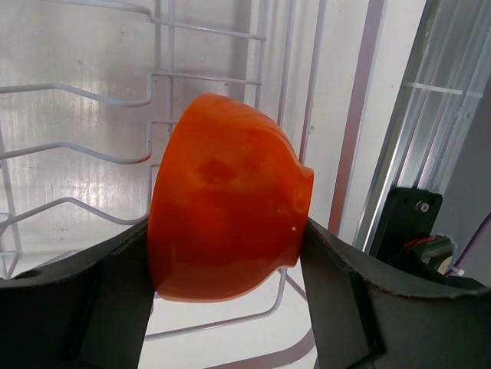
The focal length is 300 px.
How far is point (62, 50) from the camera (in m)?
0.19
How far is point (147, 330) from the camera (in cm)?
27.5
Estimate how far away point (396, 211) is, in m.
0.32
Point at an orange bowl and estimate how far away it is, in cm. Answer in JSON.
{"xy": [231, 201], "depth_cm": 11.8}
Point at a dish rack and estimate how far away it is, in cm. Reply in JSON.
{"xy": [18, 161], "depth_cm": 19.9}
